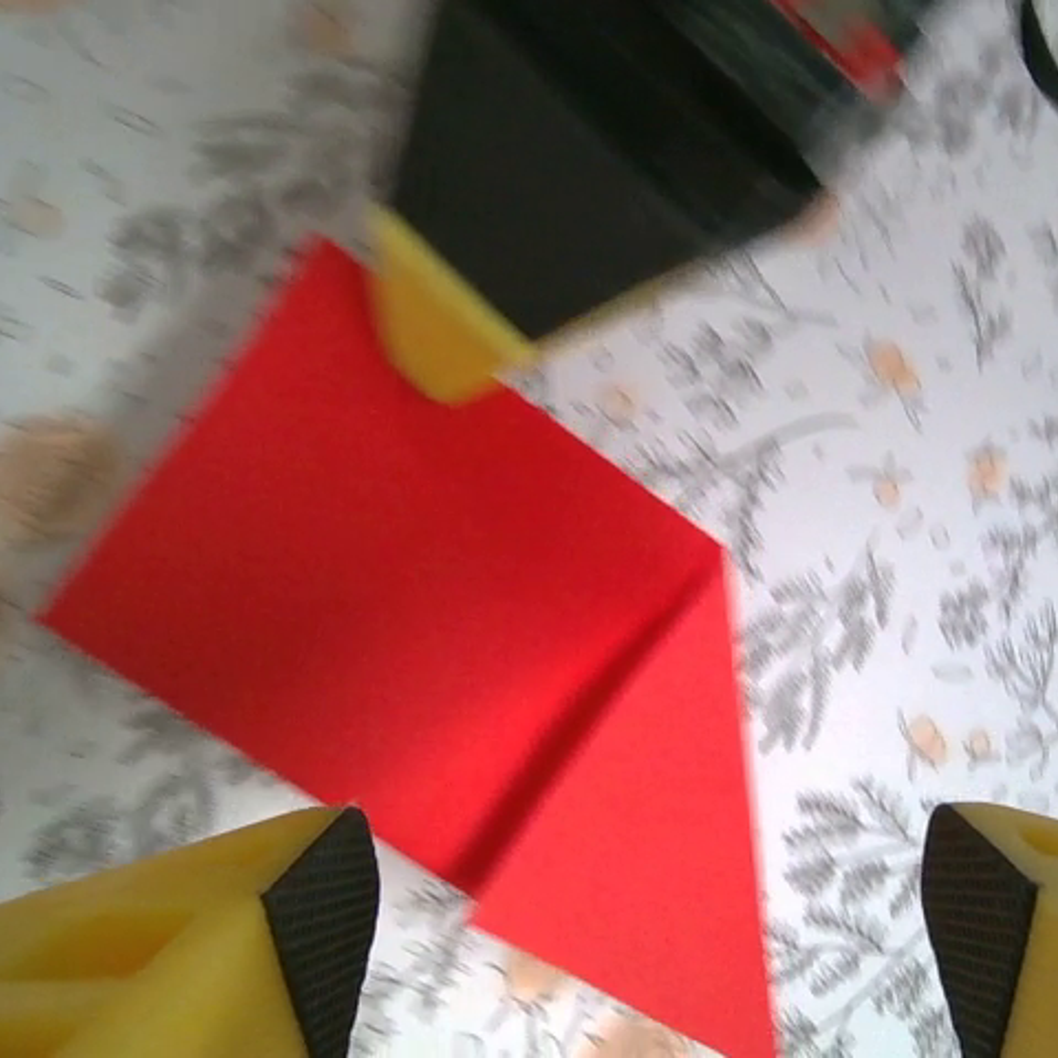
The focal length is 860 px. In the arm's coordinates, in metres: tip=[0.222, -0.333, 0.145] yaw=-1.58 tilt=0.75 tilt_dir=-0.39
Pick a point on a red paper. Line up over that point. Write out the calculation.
Red paper: at (422, 605)
Going straight down, the gripper lands at: (496, 789)
Offset right in the picture ≈ -0.018 m
Offset up in the picture ≈ 0.039 m
Picture right, in the arm's axes = (cos(yaw), sin(yaw)) = (cos(-1.58), sin(-1.58)) = (-0.009, -1.000)
Picture up, in the arm's axes = (-sin(yaw), cos(yaw)) = (1.000, -0.009)
Move = offset right · picture right + offset up · picture up = -0.018 · (-0.009, -1.000) + 0.039 · (1.000, -0.009) = (0.039, 0.018) m
New position = tip + move = (0.222, -0.333) + (0.039, 0.018) = (0.261, -0.315) m
Distance to move = √(0.039² + 0.018²) = 0.043 m
Lined up to begin with (within 0.02 m)? 0.043 ≥ 0.02, so no
